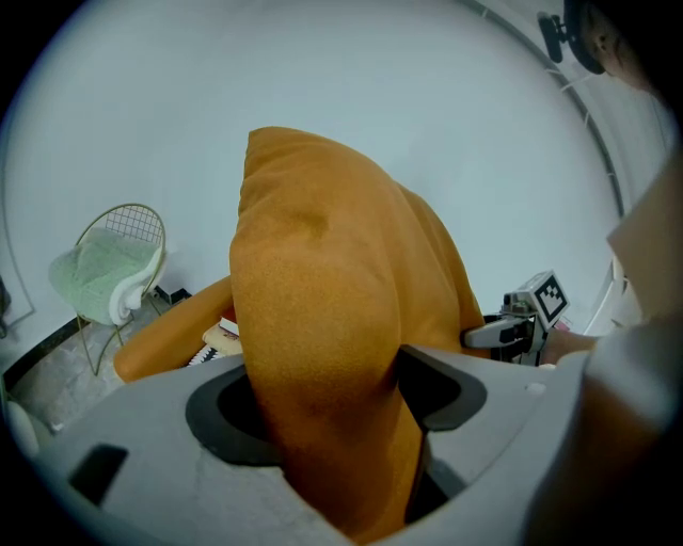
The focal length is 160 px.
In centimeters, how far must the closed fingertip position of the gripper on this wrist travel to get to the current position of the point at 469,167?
85.3

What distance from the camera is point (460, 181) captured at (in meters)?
0.551

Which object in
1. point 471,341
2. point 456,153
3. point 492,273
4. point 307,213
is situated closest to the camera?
point 307,213

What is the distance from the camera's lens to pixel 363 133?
529 millimetres

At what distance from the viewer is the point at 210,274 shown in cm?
76.7

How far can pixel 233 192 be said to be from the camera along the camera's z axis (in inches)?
24.55

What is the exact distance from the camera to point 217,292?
21.23 inches

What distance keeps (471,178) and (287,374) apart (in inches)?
34.79

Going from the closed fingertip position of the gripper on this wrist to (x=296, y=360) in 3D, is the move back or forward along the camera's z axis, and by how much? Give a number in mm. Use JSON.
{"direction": "back", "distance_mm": 57}

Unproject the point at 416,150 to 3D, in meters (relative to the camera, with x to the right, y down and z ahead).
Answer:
(0.301, -0.492, 0.532)

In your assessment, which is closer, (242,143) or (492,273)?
(242,143)

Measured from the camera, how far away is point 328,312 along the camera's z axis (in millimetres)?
60

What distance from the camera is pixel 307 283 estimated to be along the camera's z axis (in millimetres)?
60

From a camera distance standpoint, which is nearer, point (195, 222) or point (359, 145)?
point (359, 145)

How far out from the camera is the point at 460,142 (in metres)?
0.493

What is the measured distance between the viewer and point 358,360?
0.061 metres

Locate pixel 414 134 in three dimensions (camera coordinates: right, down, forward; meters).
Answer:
(0.295, -0.561, 0.510)

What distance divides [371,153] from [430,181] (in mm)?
267

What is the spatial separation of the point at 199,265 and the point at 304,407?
1.081m

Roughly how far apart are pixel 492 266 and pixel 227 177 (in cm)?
137.3

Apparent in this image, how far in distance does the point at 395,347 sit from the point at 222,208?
90.8cm

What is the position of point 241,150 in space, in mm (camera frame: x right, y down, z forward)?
(-460, -550, 560)

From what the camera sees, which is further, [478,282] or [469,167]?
[478,282]

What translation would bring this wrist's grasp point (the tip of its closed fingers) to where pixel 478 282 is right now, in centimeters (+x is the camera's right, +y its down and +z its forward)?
(68.9, 0.3, 57.2)

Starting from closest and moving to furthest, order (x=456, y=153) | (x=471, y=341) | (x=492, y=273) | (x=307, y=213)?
(x=307, y=213) → (x=471, y=341) → (x=456, y=153) → (x=492, y=273)

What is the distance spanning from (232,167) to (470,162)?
107.7 centimetres

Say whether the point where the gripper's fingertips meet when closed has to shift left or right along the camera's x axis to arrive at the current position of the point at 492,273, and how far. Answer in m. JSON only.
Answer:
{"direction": "right", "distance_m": 0.772}
